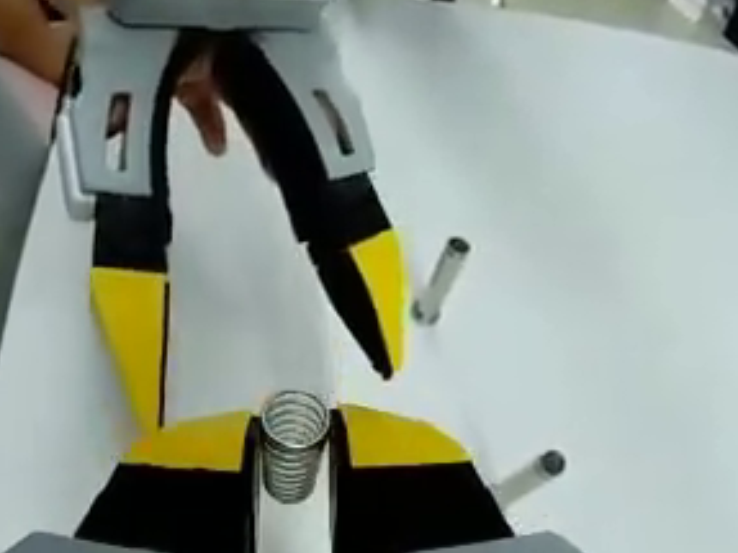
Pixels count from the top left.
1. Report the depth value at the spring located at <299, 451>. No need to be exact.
12 cm
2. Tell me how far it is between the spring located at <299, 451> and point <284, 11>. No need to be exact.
13 cm
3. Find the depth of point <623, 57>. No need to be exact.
62 cm
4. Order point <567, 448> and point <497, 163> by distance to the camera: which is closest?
Point <567, 448>
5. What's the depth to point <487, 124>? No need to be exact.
44 cm
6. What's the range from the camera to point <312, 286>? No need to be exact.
30 cm
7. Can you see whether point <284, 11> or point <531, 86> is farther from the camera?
Point <531, 86>
